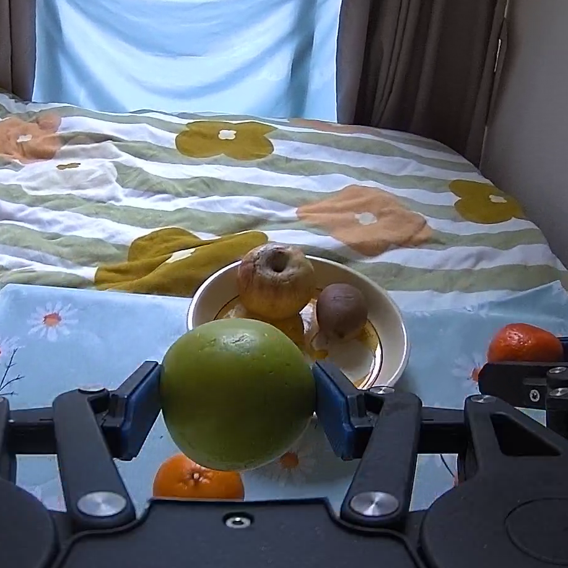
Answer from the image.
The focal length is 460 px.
Operator: In a selfie-style mirrored version of this photo, is the orange @ <184, 478> on the right side?
1: yes
2: no
Robot: 1: yes
Operator: Suppose you stand behind the camera facing the same way. Which shoulder, right or left, is the orange @ <184, 478> closer to?
1: left
2: right
Robot: 1: left
Operator: Is it true that the green fruit @ <236, 386> is closer to the camera than the orange @ <184, 478>?
1: yes
2: no
Robot: 1: yes
